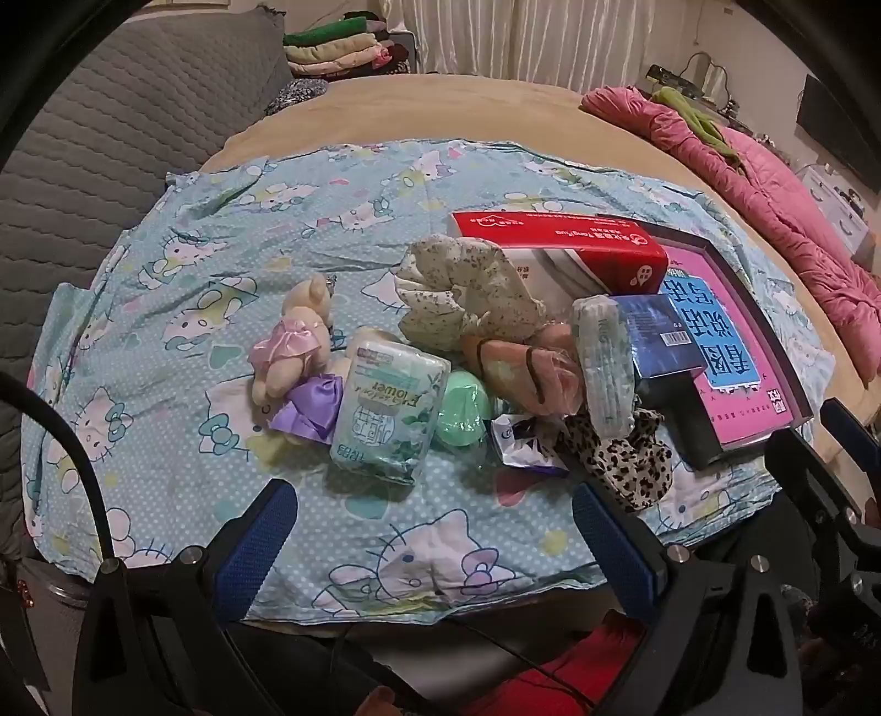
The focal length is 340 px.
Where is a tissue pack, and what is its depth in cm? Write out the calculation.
Position in the image: (389, 419)
Opposite edges: (342, 394), (437, 420)
Size in the image = √((437 − 342)² + (420 − 394)²) = 98 px
Actual size ≈ 5.5 cm
Depth = focal length × actual size ÷ size in the image = 340 × 5.5 ÷ 98 = 19.1 cm
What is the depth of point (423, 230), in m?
0.364
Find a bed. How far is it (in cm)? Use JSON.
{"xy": [441, 110], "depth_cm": 66.4}
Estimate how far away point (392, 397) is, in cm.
17.8
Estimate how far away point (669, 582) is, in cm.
5.6
